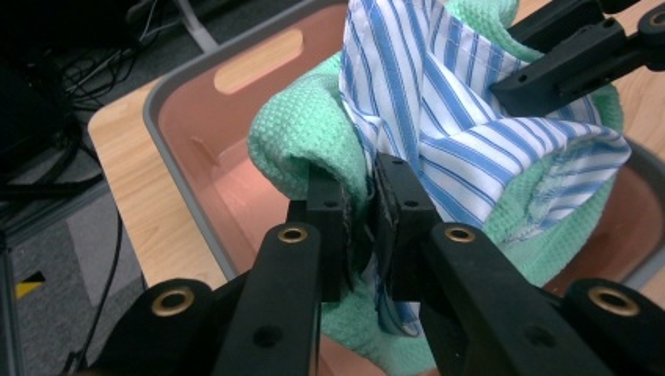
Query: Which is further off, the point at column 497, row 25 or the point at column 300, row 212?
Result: point at column 497, row 25
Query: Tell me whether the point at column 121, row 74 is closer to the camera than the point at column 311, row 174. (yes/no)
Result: no
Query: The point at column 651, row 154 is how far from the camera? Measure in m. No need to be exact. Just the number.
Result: 0.16
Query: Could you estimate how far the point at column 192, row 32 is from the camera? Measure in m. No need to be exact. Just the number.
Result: 1.56
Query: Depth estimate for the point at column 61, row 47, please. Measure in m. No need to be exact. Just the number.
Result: 1.54
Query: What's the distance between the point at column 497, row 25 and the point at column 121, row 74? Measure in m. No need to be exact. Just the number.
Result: 1.80
